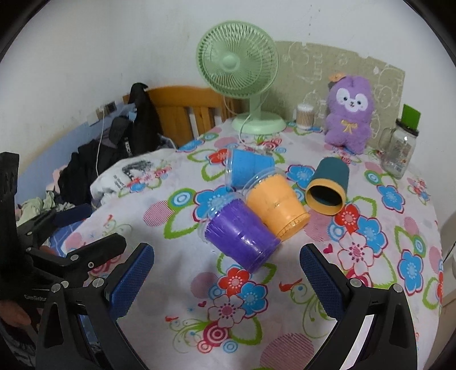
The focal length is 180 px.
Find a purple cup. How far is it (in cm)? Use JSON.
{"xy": [231, 226], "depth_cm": 18.6}
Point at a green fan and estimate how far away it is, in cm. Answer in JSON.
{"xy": [236, 55], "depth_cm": 30.5}
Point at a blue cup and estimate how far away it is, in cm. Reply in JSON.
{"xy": [244, 165], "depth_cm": 29.1}
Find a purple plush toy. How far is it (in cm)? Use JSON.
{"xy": [350, 100], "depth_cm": 31.7}
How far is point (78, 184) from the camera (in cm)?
72.2
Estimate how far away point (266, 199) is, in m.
0.215
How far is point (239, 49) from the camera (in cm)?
29.6
